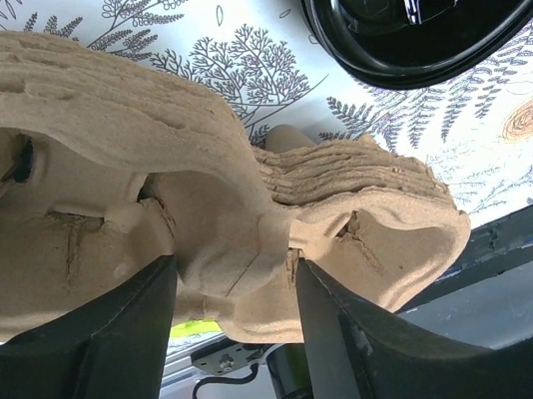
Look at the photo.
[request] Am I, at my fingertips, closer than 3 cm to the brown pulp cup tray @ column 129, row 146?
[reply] no
